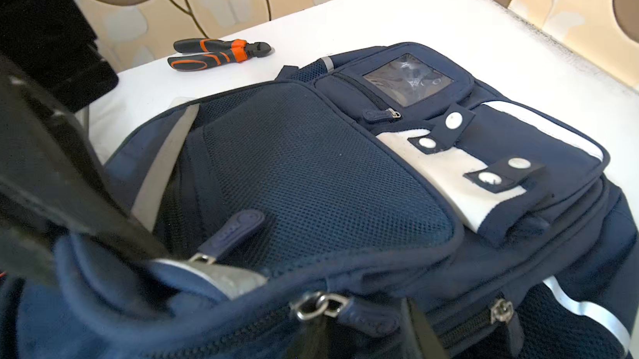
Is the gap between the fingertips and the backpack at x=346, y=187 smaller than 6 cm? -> no
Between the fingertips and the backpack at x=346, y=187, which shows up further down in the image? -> the fingertips
